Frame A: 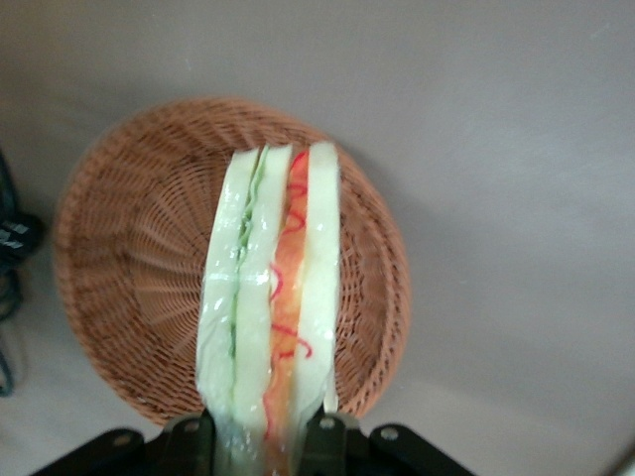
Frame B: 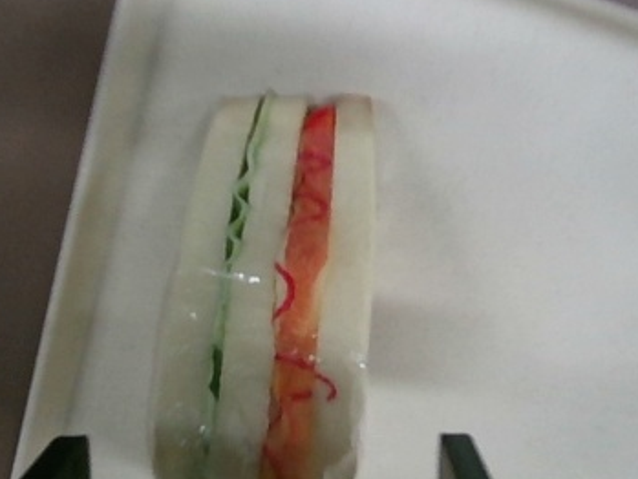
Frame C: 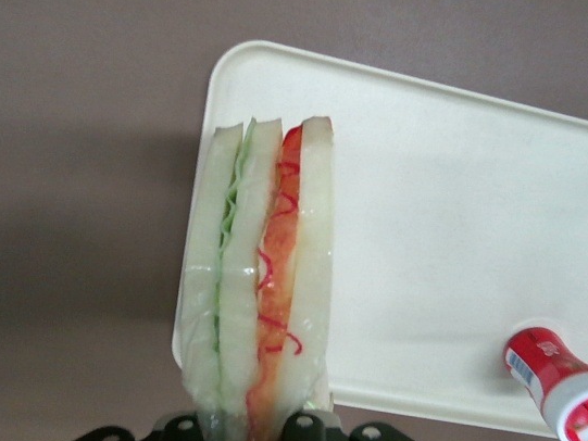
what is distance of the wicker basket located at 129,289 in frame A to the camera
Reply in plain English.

Its depth is about 13.9 inches.

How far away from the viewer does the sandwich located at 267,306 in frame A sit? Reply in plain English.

About 4.7 inches from the camera.

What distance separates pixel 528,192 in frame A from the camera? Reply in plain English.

That's 11.3 inches.

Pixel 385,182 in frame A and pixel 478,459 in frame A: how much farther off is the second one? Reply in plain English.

Roughly 1.8 inches.

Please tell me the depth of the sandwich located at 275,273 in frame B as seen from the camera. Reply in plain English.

It's about 7.1 inches away.

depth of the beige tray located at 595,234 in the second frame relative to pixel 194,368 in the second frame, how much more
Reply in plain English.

I'd say 2.1 inches.

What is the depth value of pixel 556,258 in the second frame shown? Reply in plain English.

It's about 9.0 inches away.

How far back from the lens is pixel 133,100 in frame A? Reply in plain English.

Depth: 12.8 inches.

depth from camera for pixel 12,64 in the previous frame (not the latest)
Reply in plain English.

I'd estimate 8.7 inches.

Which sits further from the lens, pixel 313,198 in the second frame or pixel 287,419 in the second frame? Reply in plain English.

Pixel 313,198 in the second frame is more distant.

